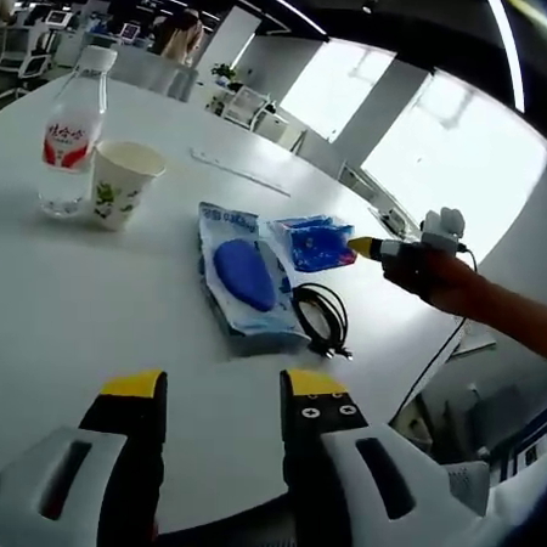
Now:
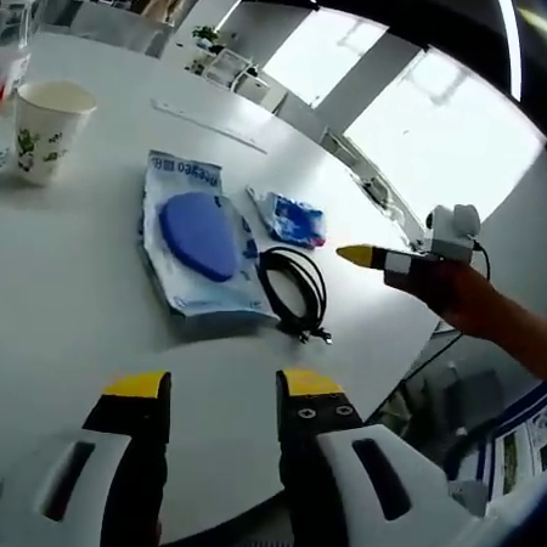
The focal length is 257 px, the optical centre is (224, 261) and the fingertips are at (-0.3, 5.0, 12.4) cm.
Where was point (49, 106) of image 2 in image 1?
[128, 167]
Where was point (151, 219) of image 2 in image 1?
[208, 262]
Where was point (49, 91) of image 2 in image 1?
[124, 152]
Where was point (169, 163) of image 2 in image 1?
[216, 213]
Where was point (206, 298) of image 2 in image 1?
[255, 323]
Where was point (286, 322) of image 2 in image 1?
[315, 343]
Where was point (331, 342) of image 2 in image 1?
[351, 359]
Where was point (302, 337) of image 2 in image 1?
[328, 354]
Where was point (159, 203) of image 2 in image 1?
[213, 248]
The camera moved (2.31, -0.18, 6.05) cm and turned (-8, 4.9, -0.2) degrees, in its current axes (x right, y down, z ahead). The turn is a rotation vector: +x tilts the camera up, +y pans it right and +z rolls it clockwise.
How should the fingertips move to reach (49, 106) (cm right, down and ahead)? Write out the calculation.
In image 1: (128, 167)
Lens distortion: too large to triangulate
Depth ≈ 14.9 cm
Right of the camera ≈ -14.7 cm
Down from the camera ≈ -13.0 cm
Offset = (right, down, depth) − fingertips = (-14.7, -13.0, 14.9) − (-0.3, 5.0, 12.4) = (-14.4, -18.0, 2.5) cm
Would the fingertips close on that exact spot? no
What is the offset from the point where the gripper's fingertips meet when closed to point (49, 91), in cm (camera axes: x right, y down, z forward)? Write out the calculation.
In image 1: (124, 152)
Lens distortion: too large to triangulate
Depth ≈ 14.5 cm
Right of the camera ≈ -15.0 cm
Down from the camera ≈ -14.5 cm
Offset = (right, down, depth) − fingertips = (-15.0, -14.5, 14.5) − (-0.3, 5.0, 12.4) = (-14.7, -19.5, 2.1) cm
Would the fingertips close on that exact spot? no
